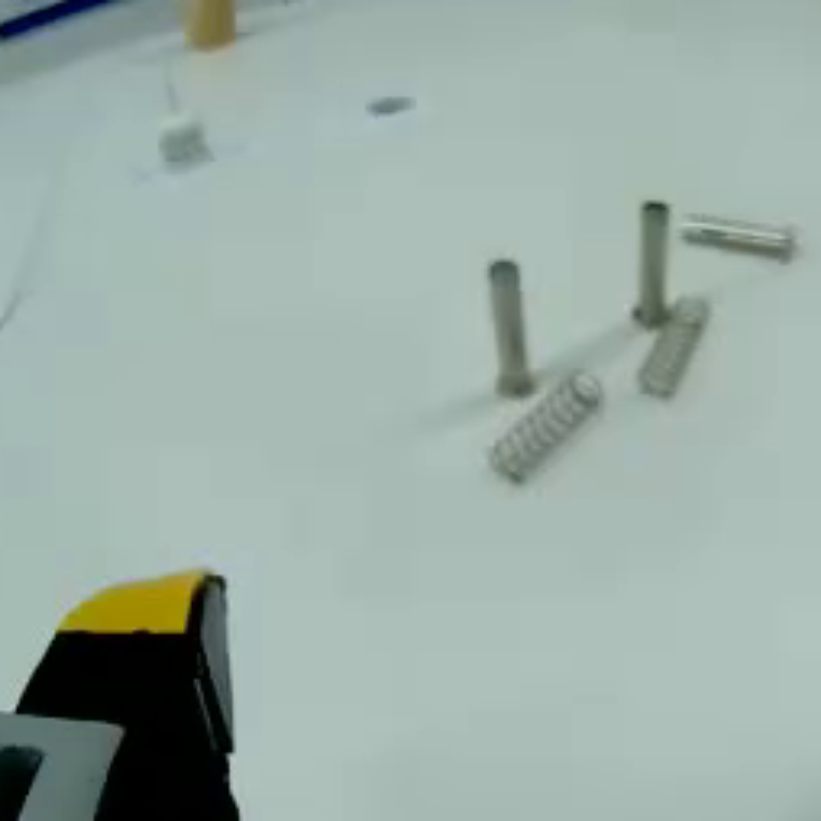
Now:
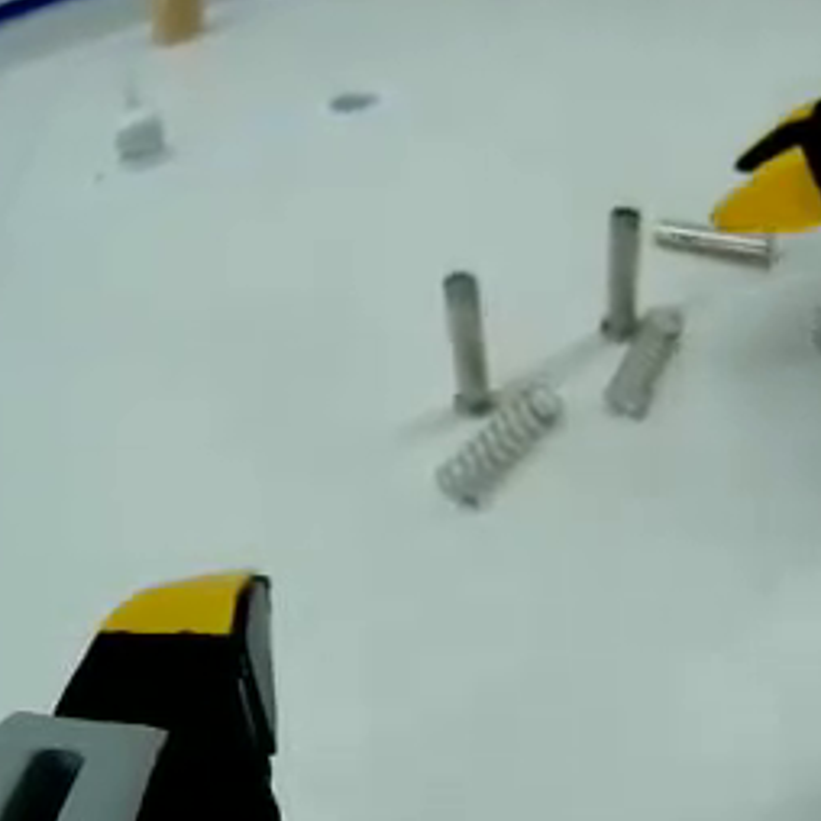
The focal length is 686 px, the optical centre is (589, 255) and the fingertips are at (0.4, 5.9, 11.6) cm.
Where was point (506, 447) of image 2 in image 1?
[551, 429]
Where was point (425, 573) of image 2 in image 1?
[471, 548]
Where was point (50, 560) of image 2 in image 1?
[92, 544]
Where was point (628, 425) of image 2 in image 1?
[662, 407]
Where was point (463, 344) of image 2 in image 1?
[506, 327]
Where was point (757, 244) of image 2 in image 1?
[778, 237]
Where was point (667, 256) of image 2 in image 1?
[693, 249]
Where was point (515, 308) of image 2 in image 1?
[555, 295]
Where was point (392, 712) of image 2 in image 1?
[436, 683]
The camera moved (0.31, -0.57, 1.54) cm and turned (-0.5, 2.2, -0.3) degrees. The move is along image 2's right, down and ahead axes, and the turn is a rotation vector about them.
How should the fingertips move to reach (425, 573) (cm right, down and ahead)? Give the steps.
In image 1: (471, 548)
Lens distortion: too large to triangulate
Depth ≈ 19.4 cm
Right of the camera ≈ -5.1 cm
Down from the camera ≈ 9.9 cm
Offset = (right, down, depth) − fingertips = (-5.1, 9.9, 19.4) − (0.4, 5.9, 11.6) = (-5.5, 4.0, 7.8) cm
Between the fingers? no
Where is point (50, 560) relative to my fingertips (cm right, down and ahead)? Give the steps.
In image 1: (92, 544)
Lens distortion: too large to triangulate
Depth ≈ 17.4 cm
Right of the camera ≈ -19.7 cm
Down from the camera ≈ 11.2 cm
Offset = (right, down, depth) − fingertips = (-19.7, 11.2, 17.4) − (0.4, 5.9, 11.6) = (-20.1, 5.3, 5.8) cm
Between the fingers? no
